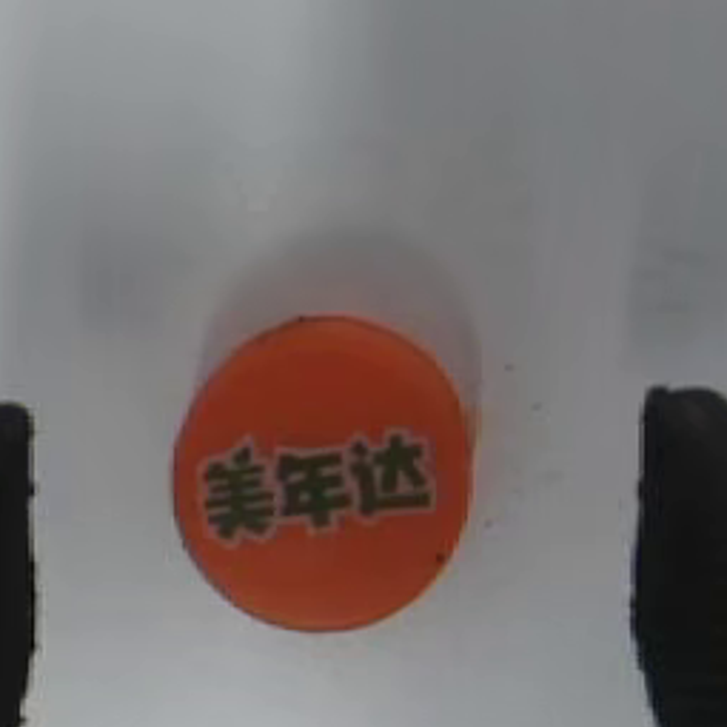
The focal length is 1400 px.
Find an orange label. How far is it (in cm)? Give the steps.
Position in the image: (323, 457)
Endpoints: (322, 317), (322, 628)
Apparent size = 628 - 317 = 311 px
Physical size ≈ 3.1 cm
Distance from the camera = focal length * physical size / apparent size = 1400 * 3.1 / 311 = 14.0 cm
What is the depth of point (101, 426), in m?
0.153
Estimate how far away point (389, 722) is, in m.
0.153
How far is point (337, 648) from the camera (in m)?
0.153
